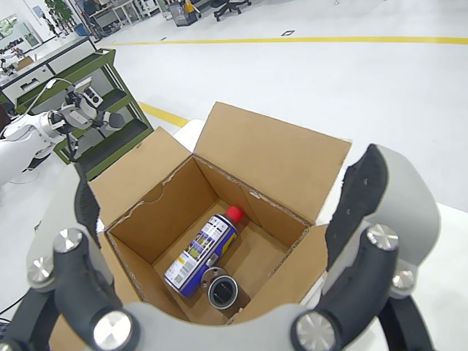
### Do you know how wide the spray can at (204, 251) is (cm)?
6.4 cm

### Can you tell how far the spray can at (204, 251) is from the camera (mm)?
497 mm

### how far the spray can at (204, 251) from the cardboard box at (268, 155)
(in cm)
22.0 cm

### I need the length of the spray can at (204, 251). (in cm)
19.3 cm

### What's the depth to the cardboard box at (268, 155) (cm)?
42.6 cm

